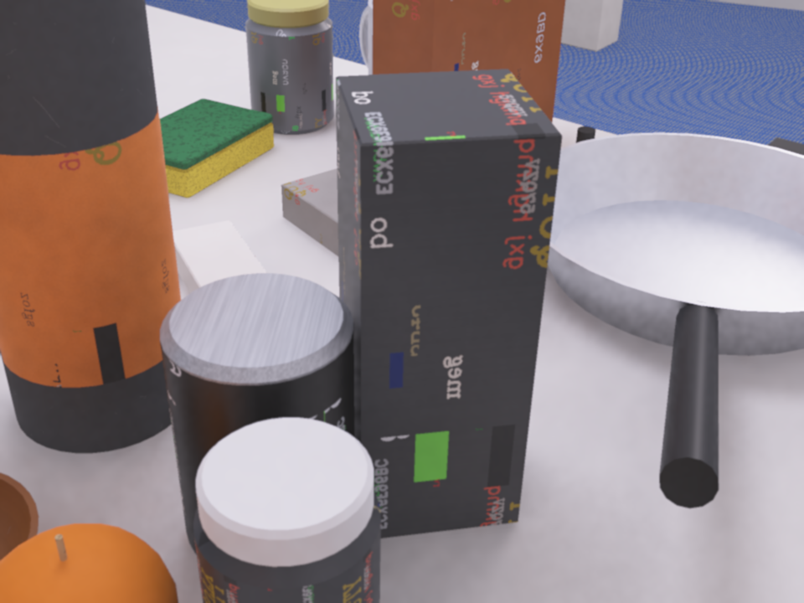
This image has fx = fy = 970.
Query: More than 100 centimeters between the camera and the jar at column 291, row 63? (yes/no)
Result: No
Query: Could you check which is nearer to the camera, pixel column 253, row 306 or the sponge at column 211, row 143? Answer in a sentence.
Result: The closer one is pixel column 253, row 306.
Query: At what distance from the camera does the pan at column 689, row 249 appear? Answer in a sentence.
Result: I'd estimate 64.6 centimeters.
